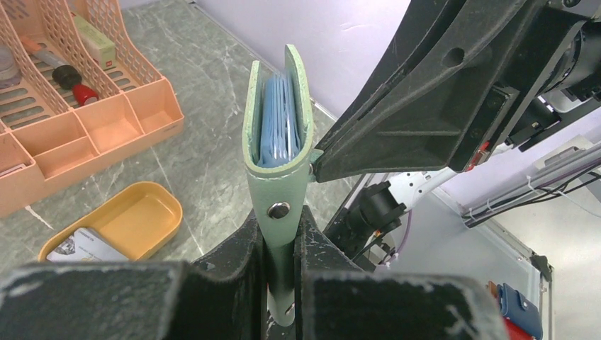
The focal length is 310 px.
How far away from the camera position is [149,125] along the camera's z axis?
595 mm

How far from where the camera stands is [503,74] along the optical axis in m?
0.148

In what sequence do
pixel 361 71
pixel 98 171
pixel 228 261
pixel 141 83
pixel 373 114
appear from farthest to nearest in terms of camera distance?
pixel 361 71
pixel 141 83
pixel 98 171
pixel 373 114
pixel 228 261

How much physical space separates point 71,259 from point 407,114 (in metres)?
0.475

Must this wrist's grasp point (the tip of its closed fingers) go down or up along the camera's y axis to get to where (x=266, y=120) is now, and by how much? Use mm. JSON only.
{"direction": "up", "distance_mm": 34}

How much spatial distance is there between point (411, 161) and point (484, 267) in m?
0.747

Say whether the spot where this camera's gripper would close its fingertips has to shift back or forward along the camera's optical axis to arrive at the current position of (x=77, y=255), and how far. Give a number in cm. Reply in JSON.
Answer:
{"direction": "forward", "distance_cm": 27.0}

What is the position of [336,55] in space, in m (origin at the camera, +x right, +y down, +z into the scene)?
(0.092, -0.293, 0.769)

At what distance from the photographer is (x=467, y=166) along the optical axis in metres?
0.167

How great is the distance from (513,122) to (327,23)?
664mm

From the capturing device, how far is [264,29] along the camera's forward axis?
83.4 centimetres

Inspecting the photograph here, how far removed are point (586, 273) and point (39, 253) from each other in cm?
128.2

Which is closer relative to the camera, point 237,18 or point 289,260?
point 289,260

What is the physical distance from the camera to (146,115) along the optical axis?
0.594 m

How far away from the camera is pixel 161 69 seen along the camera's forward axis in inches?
26.97

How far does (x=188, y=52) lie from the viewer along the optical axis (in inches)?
29.29

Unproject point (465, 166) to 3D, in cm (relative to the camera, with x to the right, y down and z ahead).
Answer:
(9.1, -0.3, 16.7)

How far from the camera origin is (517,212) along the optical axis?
2.813 ft

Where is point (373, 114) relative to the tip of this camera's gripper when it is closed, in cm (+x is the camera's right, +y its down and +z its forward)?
(4.0, -4.4, -0.9)

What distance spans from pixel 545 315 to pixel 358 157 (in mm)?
917

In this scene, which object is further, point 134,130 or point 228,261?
point 134,130

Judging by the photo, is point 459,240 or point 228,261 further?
point 459,240

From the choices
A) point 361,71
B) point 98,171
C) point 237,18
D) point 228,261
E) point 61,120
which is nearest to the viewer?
point 228,261

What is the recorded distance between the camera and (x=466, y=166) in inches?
6.60

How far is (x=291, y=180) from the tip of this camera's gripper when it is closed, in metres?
0.068

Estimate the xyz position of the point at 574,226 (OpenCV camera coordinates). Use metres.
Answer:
(0.748, 0.148, 0.824)

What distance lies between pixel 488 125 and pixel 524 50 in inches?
1.44
